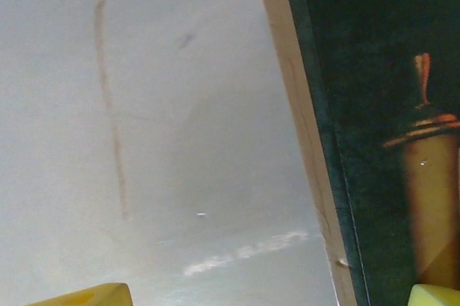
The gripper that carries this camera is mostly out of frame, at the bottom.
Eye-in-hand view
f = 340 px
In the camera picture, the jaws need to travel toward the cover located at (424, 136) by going up.
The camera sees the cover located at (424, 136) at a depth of 3 inches.
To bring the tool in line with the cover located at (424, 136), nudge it right.
